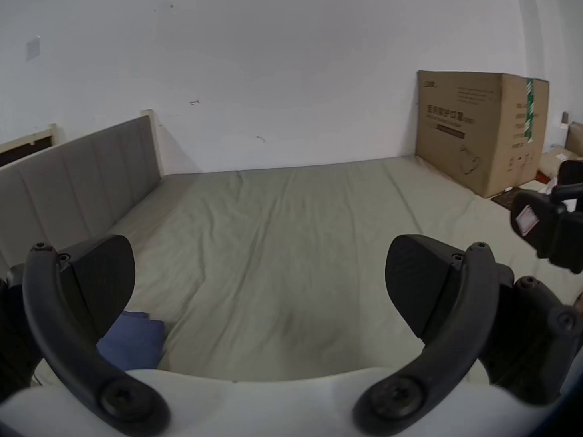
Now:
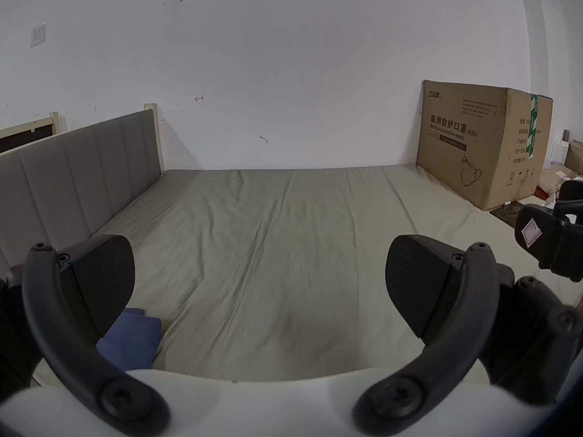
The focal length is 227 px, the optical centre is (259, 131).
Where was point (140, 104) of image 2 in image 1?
[137, 111]
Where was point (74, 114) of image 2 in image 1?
[72, 125]
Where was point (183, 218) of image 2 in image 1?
[184, 221]
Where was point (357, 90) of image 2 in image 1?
[351, 84]
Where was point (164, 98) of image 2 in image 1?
[159, 104]
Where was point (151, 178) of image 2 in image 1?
[151, 184]
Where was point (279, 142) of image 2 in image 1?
[276, 140]
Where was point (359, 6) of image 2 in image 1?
[349, 1]
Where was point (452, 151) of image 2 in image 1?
[450, 141]
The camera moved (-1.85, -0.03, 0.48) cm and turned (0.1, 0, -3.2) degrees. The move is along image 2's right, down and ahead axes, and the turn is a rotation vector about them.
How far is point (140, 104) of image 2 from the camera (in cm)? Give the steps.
Match in image 1: (137, 111)
Lens distortion: too large to triangulate
Depth by eye ~ 117.5 cm
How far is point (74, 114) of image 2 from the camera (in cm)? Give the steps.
Match in image 1: (72, 125)
Lens distortion: too large to triangulate
Depth by eye ~ 121.4 cm
